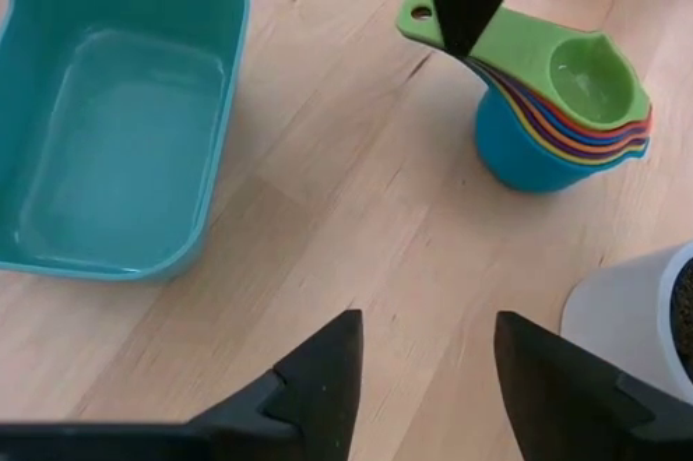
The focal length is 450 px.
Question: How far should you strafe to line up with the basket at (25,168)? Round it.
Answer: Left: 18 centimeters

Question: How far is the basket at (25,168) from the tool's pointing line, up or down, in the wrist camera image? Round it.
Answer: Up: 2 centimeters

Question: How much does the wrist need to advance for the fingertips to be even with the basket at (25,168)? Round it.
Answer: 11 centimeters

